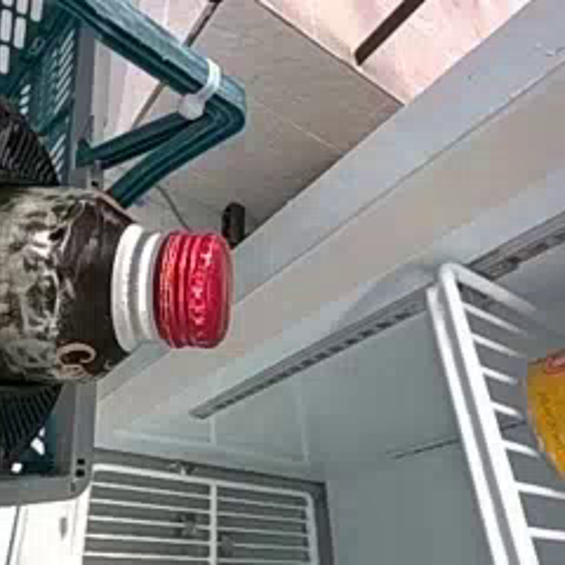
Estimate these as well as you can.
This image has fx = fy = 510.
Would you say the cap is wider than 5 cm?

no

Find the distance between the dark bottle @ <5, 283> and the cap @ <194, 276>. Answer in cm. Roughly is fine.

about 6 cm

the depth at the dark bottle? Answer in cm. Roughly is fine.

about 15 cm

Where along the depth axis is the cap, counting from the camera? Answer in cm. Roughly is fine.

about 16 cm

